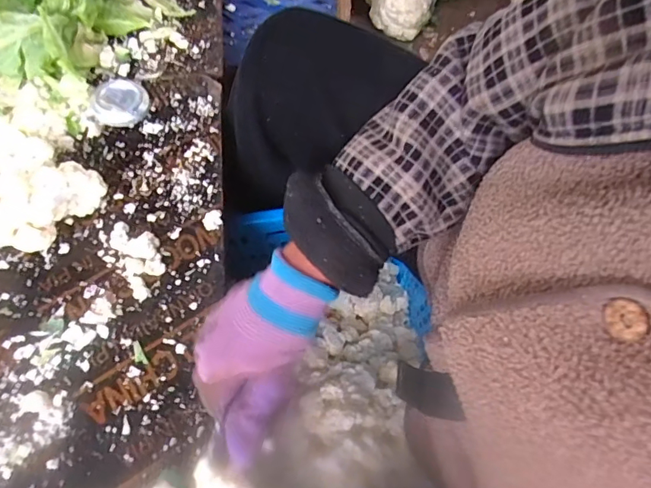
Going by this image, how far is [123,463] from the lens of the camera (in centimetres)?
45.7

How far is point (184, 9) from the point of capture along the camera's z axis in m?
0.66

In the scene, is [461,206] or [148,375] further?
[148,375]

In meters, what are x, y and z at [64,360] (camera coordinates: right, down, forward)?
(-0.253, 0.111, 0.489)

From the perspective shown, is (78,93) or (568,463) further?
(78,93)

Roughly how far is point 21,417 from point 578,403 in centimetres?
48.8

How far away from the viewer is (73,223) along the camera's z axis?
54.1cm

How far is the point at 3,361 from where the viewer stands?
493 millimetres

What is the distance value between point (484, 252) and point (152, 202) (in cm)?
39.9

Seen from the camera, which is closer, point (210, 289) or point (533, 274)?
point (533, 274)

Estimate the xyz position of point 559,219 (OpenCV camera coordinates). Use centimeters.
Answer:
(11.8, -1.3, 22.6)

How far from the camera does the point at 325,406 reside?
0.62 meters

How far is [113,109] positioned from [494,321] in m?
0.51

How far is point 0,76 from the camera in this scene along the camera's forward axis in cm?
56.5

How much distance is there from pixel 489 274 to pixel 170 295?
0.35 metres

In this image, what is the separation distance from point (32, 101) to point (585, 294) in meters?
0.62

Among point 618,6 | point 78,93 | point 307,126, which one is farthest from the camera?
point 78,93

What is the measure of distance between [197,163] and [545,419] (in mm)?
461

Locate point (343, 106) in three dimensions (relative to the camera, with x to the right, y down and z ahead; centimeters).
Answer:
(1.9, -13.4, 44.2)

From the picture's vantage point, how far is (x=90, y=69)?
24.30 inches

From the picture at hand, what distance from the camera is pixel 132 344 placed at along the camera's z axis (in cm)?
48.9

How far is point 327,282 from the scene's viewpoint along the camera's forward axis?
0.36 meters

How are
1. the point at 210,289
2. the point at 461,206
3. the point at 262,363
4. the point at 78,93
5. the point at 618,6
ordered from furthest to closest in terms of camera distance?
the point at 78,93 → the point at 210,289 → the point at 461,206 → the point at 262,363 → the point at 618,6
